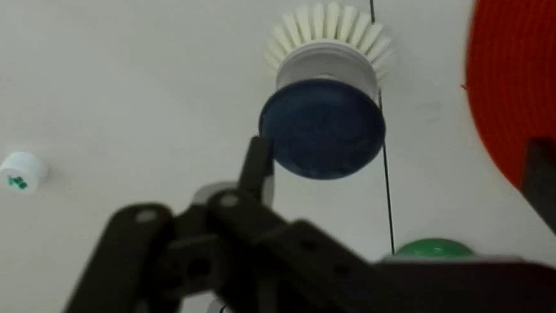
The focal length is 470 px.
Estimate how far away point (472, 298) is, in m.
0.086
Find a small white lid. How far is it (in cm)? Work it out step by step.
Location: (21, 173)
Edge pixels: (9, 190), (35, 155)
Size in pixels = sqrt((35 - 9)**2 + (190 - 155)**2) = 44 px
Actual size ~ 3.2 cm
Distance = focal length * actual size / size in pixels = 470 * 3.2 / 44 = 34.2 cm
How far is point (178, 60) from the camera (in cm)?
28.3
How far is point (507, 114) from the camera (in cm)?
28.1
